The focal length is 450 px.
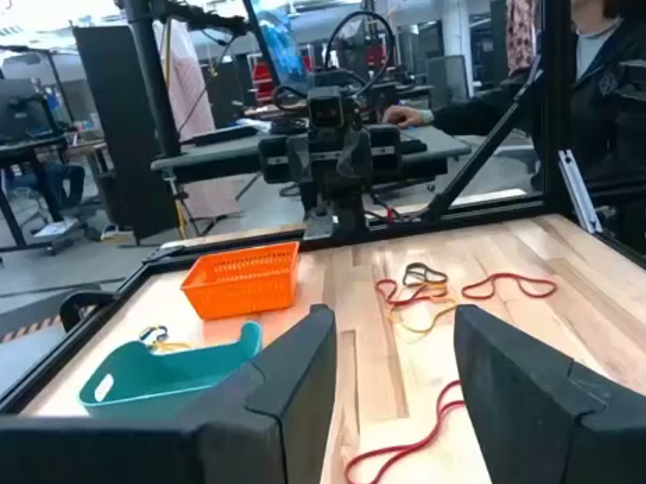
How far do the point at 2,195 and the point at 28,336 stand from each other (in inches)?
74.73

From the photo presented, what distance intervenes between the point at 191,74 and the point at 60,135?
5.185 feet

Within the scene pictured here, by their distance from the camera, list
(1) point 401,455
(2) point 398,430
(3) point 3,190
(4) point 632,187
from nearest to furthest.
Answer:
(1) point 401,455, (2) point 398,430, (4) point 632,187, (3) point 3,190

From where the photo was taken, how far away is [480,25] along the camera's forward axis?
448.7cm

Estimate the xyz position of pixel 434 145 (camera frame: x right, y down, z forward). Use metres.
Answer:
(0.287, -0.246, 1.140)

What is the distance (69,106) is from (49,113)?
0.48 metres

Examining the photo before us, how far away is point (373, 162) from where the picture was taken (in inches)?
23.56

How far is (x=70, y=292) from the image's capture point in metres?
3.27

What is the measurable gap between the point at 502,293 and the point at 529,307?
0.148ft

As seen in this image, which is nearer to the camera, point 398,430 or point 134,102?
point 398,430

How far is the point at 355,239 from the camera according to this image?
790mm

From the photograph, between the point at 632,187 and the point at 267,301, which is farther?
the point at 632,187

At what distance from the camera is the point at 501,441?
7.8cm

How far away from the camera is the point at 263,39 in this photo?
3.745 feet

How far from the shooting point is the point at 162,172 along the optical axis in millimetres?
1174

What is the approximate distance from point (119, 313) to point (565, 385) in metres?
0.71

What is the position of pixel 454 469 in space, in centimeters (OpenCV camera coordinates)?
(9.5, 16.5, 31.9)

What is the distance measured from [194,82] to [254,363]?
11.196 ft

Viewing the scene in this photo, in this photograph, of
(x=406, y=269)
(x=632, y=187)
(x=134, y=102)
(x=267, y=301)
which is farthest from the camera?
(x=134, y=102)

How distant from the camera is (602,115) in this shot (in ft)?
2.61

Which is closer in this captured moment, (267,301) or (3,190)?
(267,301)

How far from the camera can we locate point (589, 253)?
0.59m

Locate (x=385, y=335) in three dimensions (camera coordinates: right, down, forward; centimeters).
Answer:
(7.1, 10.4, 50.0)
